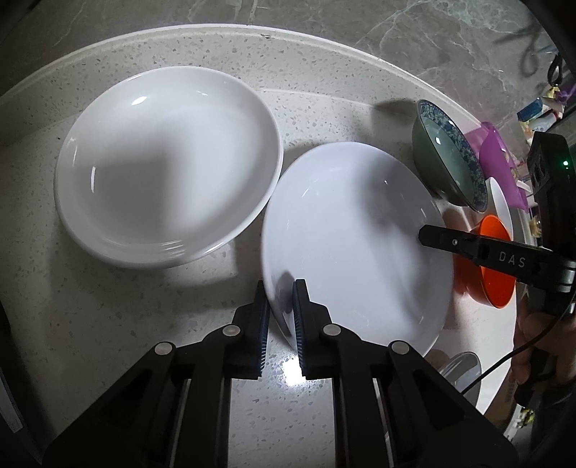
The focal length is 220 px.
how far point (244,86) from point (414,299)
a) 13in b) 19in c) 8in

c

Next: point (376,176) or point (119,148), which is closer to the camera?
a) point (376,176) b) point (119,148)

b

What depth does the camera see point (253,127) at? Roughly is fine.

5in

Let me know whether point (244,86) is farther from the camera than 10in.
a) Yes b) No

b

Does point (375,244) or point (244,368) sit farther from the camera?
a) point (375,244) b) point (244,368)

a

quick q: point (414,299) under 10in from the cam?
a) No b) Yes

b

